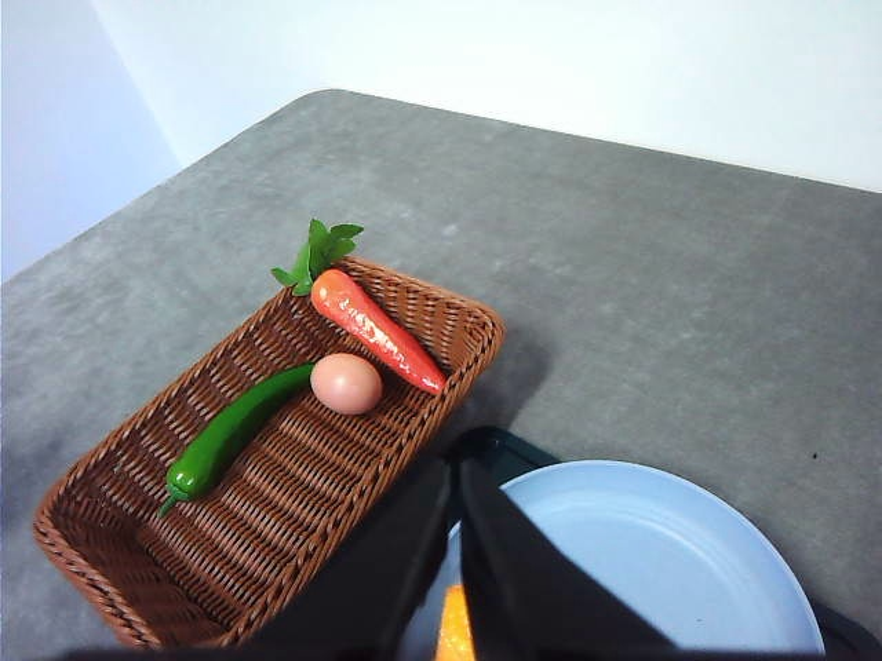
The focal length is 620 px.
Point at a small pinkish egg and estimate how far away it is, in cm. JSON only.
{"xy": [346, 384], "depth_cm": 43.8}
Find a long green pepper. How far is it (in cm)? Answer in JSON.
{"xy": [232, 431], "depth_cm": 44.0}
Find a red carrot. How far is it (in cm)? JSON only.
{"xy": [375, 329], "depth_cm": 46.6}
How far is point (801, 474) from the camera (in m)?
0.379
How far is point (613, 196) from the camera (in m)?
0.614
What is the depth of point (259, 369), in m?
0.485
